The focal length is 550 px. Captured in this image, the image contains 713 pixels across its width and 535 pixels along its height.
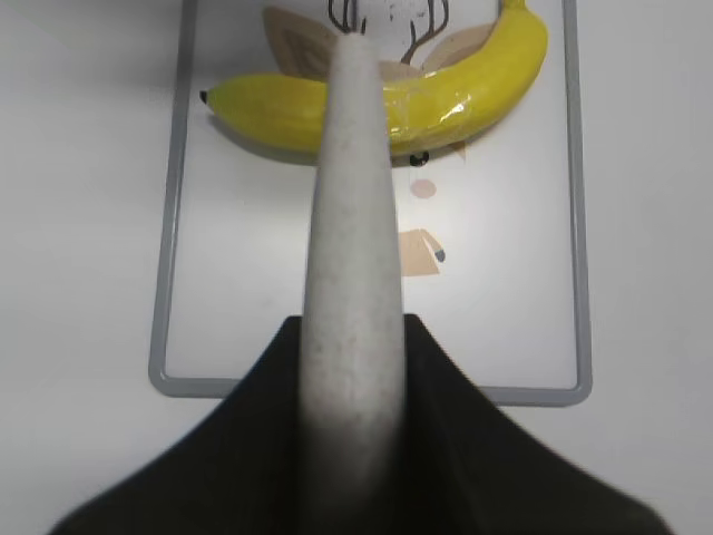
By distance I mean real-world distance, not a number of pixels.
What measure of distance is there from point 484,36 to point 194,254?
19.6cm

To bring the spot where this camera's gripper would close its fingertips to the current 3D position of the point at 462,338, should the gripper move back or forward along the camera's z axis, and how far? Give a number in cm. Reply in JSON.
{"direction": "forward", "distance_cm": 15.8}

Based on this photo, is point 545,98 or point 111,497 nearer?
point 111,497

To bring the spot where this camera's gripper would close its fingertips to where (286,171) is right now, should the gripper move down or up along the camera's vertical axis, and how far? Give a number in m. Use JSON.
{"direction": "up", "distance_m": 0.065}

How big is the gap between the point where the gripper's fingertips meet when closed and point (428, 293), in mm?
164

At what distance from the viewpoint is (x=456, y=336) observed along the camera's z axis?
279 millimetres

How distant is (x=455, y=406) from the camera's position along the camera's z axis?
0.082 m

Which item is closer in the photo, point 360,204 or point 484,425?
point 484,425

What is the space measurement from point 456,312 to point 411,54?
142mm

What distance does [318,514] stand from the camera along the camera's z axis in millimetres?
81

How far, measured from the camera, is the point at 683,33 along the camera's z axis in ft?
1.021

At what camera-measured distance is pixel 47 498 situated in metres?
0.264

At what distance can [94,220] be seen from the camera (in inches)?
11.19

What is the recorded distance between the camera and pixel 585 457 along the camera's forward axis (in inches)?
10.89

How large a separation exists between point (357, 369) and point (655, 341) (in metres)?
0.256

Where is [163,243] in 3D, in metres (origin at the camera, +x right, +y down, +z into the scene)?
(-0.100, -0.002, 0.281)

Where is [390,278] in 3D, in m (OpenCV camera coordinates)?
(0.005, 0.005, 0.094)

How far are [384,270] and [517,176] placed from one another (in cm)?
21.8

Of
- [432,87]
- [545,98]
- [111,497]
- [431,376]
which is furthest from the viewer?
[545,98]

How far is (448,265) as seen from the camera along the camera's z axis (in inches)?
11.18

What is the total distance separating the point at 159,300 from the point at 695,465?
0.283 meters

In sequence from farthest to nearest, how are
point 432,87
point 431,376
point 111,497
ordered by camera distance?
point 432,87 > point 431,376 > point 111,497

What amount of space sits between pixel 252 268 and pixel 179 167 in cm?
6.6

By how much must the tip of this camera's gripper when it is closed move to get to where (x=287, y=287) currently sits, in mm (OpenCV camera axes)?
(-35, -5, 157)

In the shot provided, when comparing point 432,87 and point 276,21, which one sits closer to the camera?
point 432,87

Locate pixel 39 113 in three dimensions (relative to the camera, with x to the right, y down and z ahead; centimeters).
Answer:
(-16.9, -7.1, 29.1)

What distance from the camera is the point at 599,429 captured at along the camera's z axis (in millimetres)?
279
